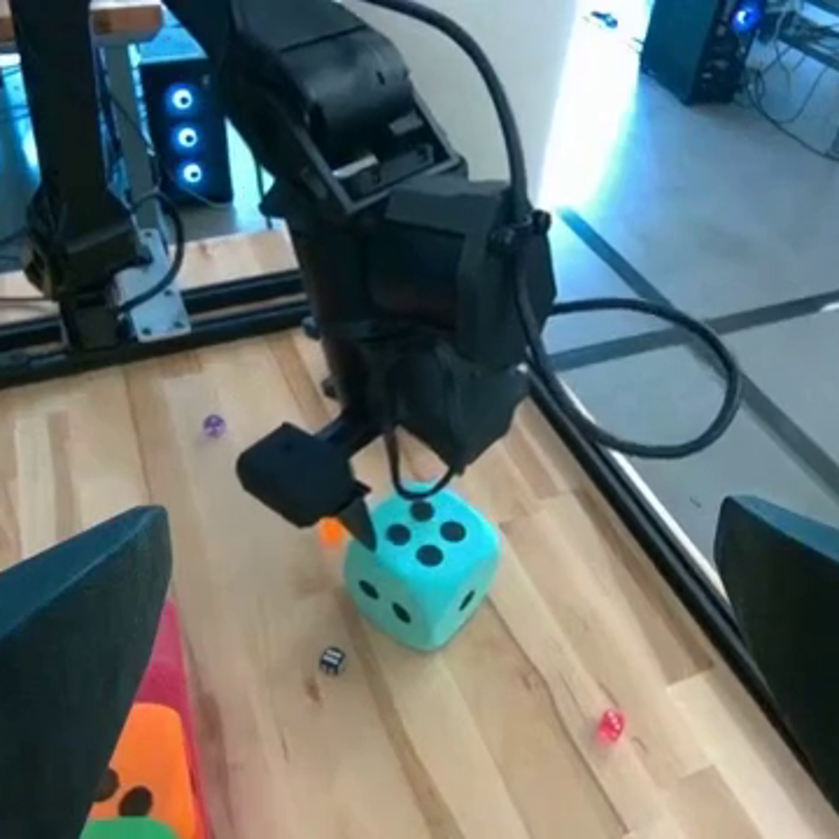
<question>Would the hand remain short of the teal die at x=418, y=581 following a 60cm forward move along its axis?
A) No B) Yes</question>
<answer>A</answer>
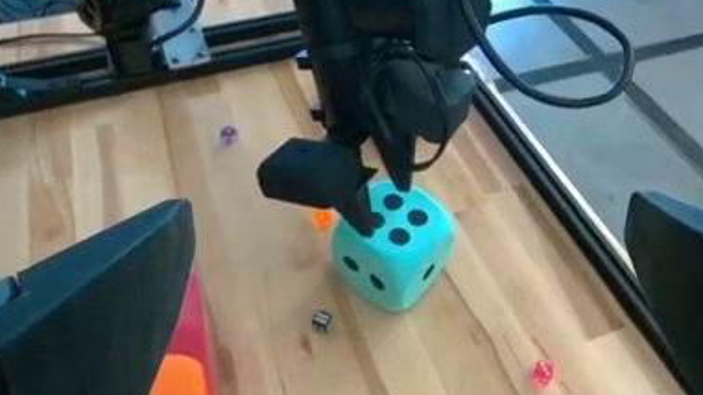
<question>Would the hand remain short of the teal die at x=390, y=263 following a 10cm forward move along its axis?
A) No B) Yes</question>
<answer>B</answer>
